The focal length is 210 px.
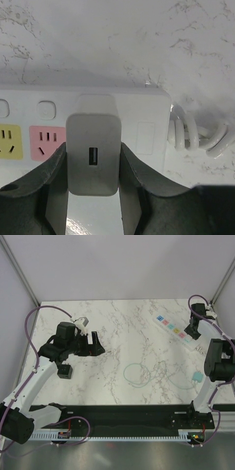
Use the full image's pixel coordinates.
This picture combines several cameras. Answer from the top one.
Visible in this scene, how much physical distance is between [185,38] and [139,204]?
15.9 cm

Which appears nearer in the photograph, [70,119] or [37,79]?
[70,119]

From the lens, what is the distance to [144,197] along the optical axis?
0.211ft

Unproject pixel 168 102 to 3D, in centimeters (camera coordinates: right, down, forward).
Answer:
(4.3, -1.2, 17.9)

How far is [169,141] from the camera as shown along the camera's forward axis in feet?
0.65

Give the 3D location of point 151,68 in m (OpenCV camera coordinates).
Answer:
(0.031, -0.044, 0.191)

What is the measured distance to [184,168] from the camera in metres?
0.22

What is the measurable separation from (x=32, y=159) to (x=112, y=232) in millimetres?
131

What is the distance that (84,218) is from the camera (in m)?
0.23

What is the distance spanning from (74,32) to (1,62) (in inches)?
3.02

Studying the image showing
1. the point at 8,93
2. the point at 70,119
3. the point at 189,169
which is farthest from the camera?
the point at 189,169

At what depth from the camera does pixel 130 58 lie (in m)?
0.19

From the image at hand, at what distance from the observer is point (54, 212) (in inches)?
3.26

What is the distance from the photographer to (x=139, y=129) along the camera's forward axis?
0.607ft

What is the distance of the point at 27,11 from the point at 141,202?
0.19 metres

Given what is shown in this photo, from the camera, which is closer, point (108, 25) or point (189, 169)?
point (108, 25)

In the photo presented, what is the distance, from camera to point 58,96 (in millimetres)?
172
